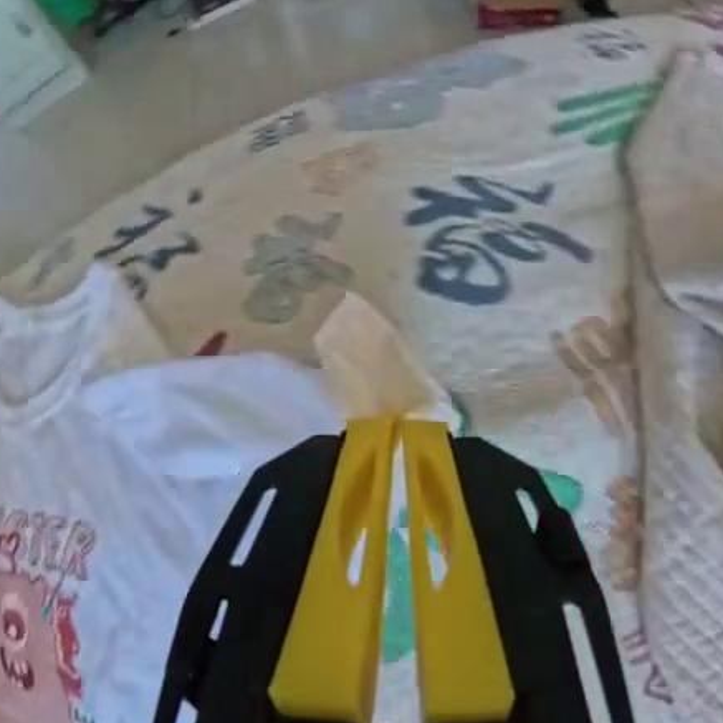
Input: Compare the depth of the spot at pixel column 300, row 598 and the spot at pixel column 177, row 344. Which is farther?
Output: spot at pixel column 177, row 344
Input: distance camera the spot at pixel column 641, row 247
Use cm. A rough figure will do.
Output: 25
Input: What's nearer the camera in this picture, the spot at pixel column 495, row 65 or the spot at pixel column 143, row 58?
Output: spot at pixel column 495, row 65
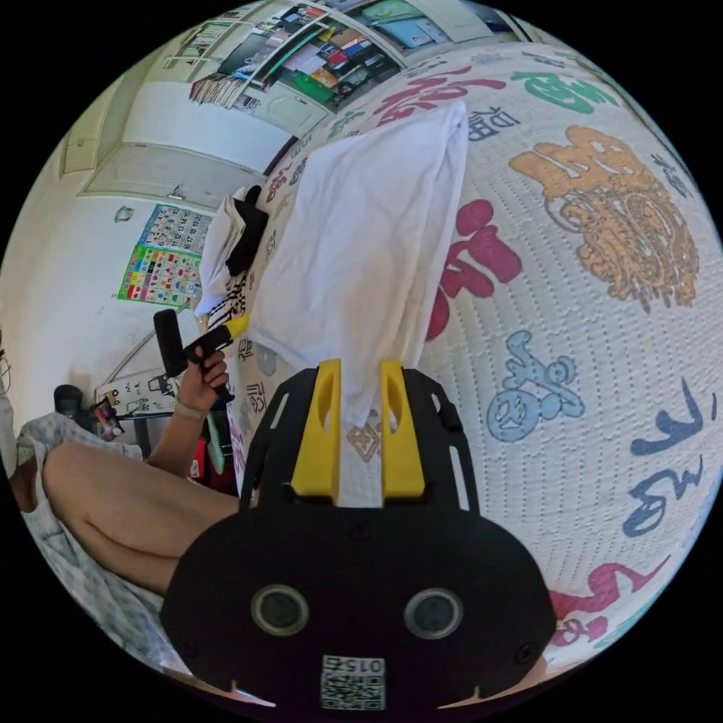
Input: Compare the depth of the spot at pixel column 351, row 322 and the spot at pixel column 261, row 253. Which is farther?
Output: spot at pixel column 261, row 253
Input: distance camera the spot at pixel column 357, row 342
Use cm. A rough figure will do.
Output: 20
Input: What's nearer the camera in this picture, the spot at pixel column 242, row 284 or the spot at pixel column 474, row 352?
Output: spot at pixel column 474, row 352
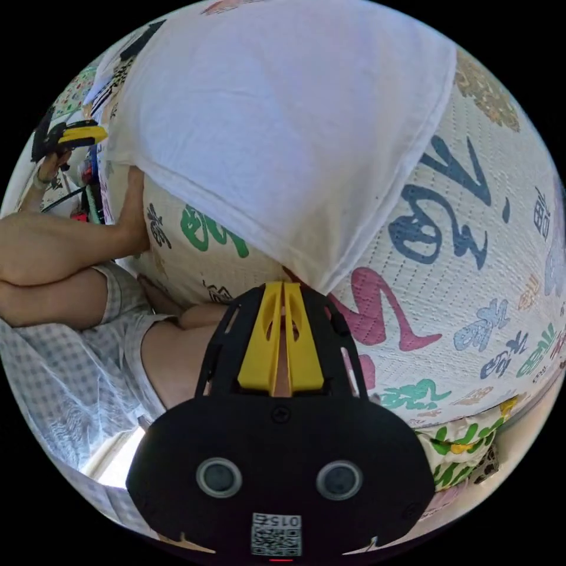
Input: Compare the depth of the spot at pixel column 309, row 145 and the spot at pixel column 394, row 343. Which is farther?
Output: spot at pixel column 394, row 343
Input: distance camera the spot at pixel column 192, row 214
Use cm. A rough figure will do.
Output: 17
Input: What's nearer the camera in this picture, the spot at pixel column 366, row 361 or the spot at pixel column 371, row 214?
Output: spot at pixel column 371, row 214
